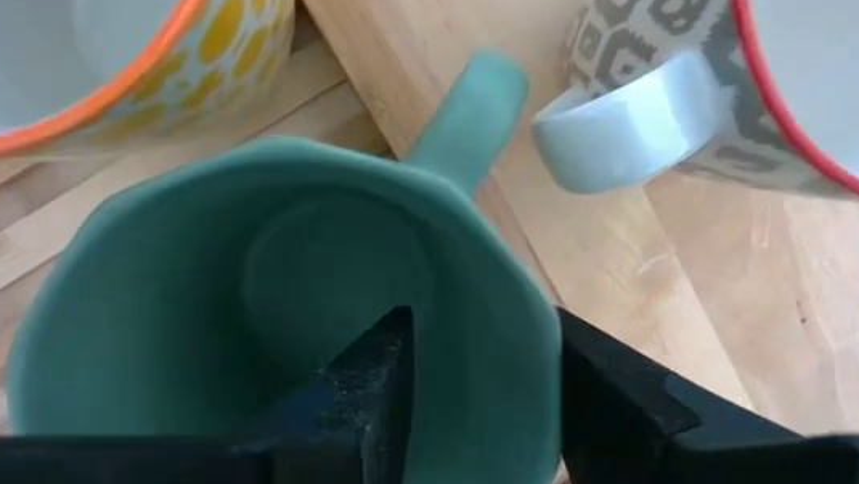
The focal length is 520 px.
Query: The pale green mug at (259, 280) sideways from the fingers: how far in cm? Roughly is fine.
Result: left 6
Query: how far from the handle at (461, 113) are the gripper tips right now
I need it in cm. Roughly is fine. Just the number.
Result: 4
